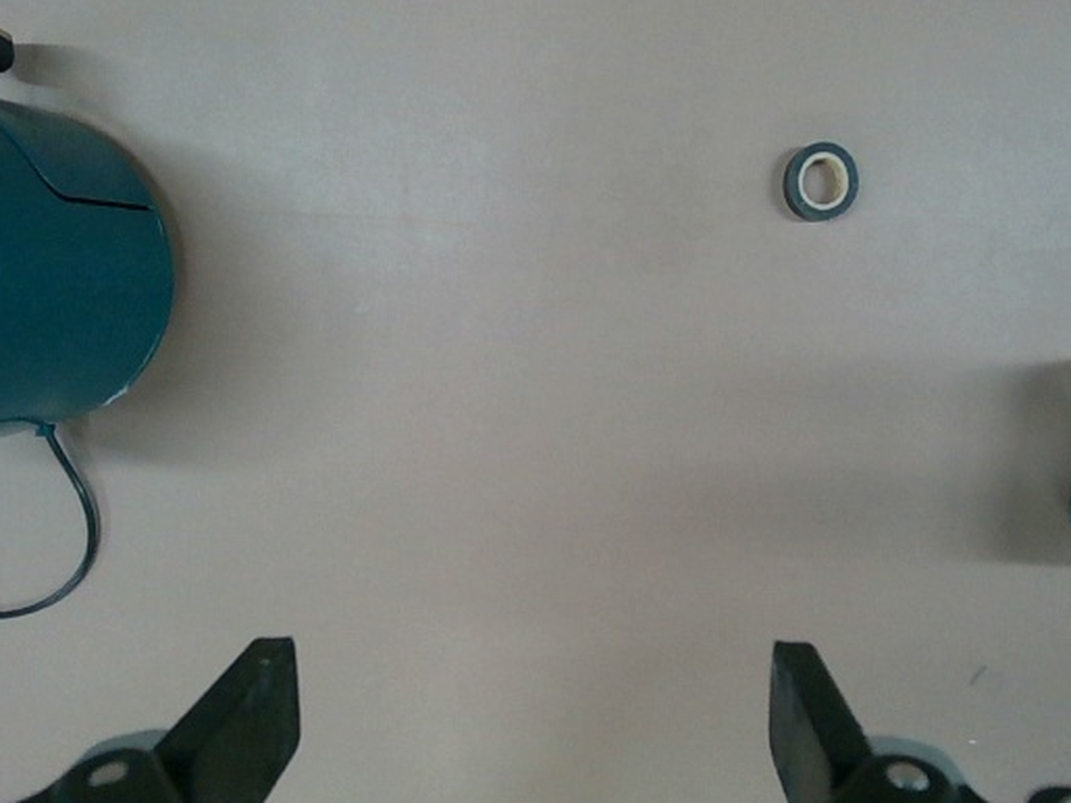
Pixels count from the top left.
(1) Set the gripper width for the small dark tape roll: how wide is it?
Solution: About 2.1 inches.
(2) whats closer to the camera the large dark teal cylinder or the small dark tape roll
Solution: The large dark teal cylinder.
